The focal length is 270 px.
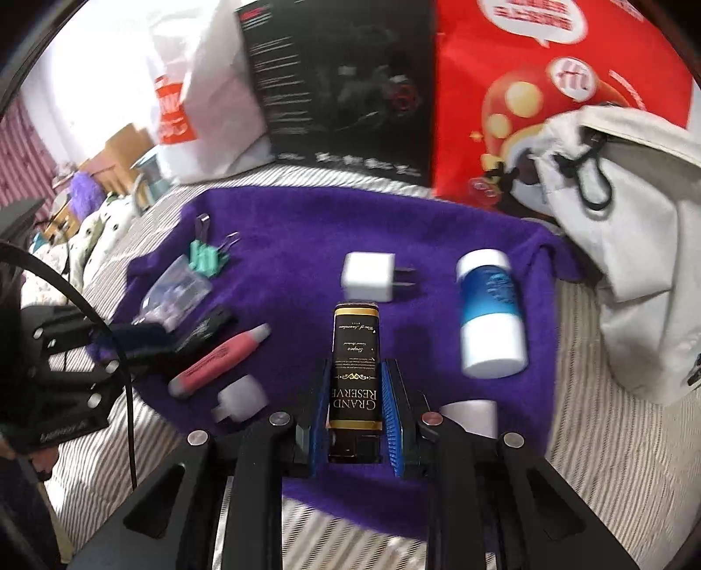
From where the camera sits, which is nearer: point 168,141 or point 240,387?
point 240,387

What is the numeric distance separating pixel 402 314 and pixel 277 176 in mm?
255

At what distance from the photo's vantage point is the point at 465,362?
137mm

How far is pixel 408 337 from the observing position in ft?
0.552

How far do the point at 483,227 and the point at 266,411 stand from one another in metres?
0.198

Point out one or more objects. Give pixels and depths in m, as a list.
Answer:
- white charger [368,276]: 0.168 m
- black-and-gold box [355,355]: 0.121 m

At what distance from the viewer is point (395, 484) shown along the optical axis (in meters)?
0.119

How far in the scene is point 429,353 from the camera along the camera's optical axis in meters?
0.161

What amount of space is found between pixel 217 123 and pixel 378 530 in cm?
40.4

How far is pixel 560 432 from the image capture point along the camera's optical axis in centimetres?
12.0

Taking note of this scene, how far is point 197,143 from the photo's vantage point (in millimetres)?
258

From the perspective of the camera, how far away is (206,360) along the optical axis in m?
0.161

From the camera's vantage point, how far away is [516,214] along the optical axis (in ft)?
0.678

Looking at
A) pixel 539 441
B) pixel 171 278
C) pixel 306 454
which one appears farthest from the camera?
pixel 171 278

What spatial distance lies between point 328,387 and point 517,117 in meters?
0.217

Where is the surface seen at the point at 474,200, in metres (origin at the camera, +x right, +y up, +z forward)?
(0.110, 0.091, 0.222)

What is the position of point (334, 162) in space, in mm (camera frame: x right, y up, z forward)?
(-25, 160, 288)

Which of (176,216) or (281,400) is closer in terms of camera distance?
(281,400)
